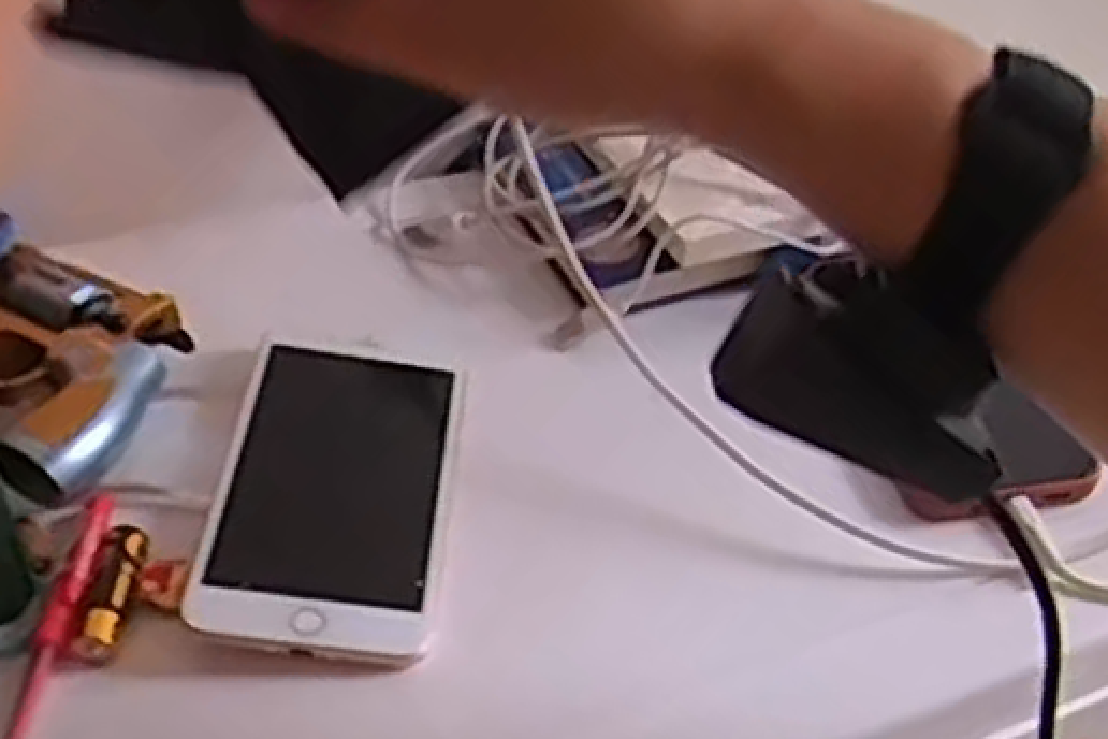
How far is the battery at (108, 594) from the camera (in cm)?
42.2
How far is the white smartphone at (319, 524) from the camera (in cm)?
46.1
